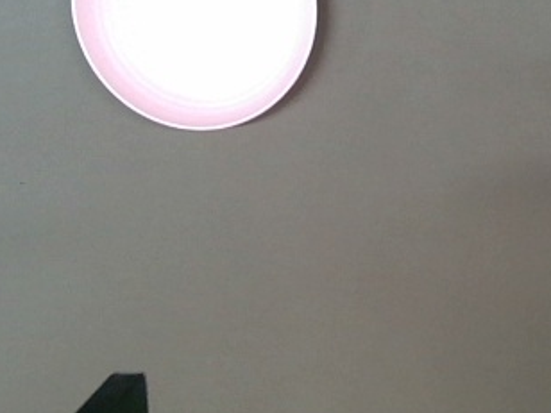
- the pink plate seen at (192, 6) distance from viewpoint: 581 mm
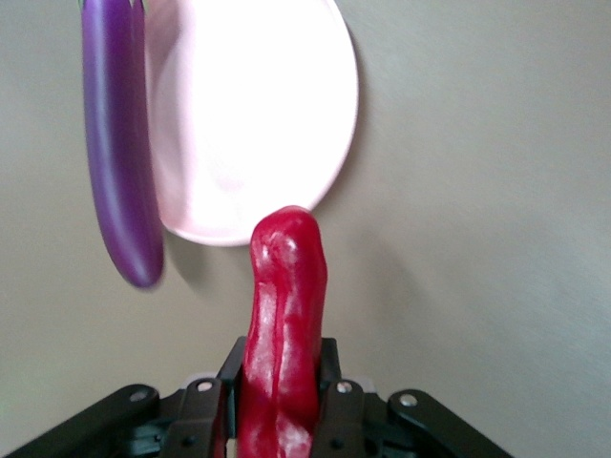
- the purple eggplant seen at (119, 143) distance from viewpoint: 236 mm
